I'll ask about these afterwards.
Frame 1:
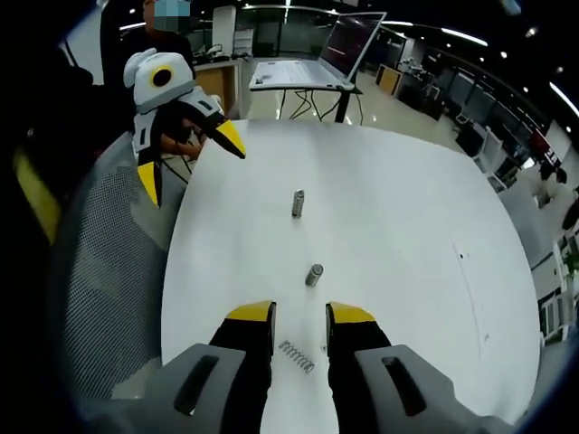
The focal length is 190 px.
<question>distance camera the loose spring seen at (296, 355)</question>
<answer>20.3 cm</answer>
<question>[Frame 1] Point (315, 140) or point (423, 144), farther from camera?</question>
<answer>point (423, 144)</answer>
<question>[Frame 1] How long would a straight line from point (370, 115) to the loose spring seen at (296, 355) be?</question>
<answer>314.9 cm</answer>
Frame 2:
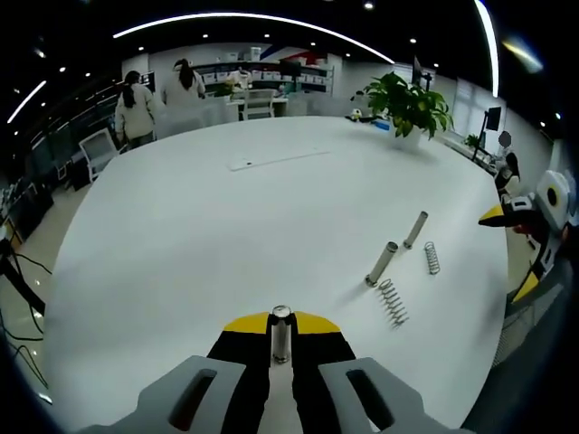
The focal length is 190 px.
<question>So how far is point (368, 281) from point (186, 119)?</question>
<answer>113.7 cm</answer>
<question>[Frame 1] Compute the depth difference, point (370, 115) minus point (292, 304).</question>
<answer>226.9 cm</answer>
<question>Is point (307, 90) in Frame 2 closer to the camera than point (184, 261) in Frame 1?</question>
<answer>no</answer>
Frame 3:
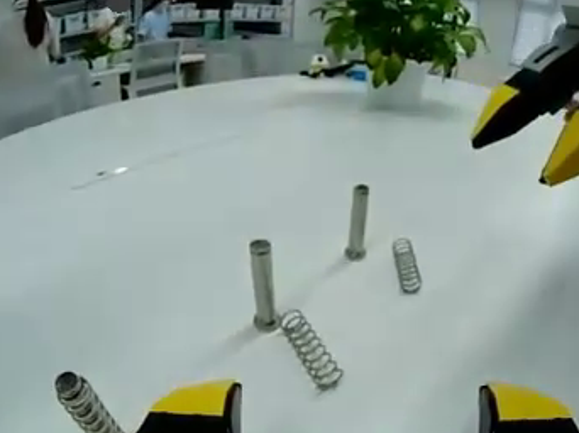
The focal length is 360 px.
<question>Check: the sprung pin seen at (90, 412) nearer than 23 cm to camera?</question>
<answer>yes</answer>
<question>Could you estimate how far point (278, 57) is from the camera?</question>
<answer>202.6 cm</answer>
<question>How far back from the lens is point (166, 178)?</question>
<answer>42.9 cm</answer>
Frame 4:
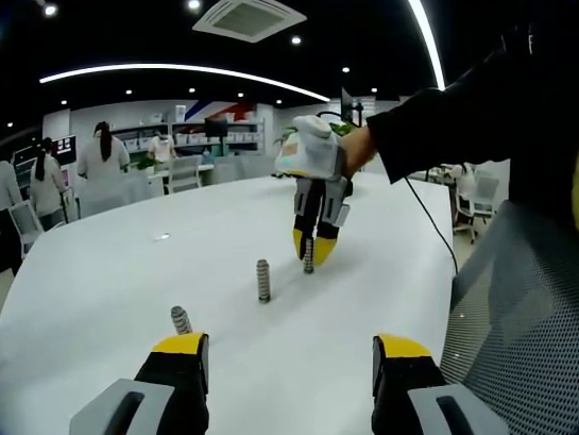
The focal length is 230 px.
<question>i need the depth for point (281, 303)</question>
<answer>27.4 cm</answer>
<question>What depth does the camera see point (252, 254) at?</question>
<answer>41.0 cm</answer>
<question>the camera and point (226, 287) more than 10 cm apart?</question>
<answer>yes</answer>
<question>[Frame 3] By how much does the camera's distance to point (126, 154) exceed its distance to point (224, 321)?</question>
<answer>30.1 cm</answer>
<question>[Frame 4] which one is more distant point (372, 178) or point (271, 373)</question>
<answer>point (372, 178)</answer>
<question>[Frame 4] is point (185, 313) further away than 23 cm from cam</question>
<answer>no</answer>
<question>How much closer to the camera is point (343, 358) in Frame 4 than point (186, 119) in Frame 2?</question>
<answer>66.3 cm</answer>
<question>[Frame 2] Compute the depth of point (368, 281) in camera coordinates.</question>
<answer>19.1 cm</answer>
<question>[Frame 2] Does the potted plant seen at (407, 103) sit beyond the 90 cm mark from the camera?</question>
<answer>no</answer>
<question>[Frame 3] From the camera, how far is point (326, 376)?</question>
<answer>17.8 cm</answer>
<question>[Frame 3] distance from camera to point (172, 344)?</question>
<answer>20.0 cm</answer>
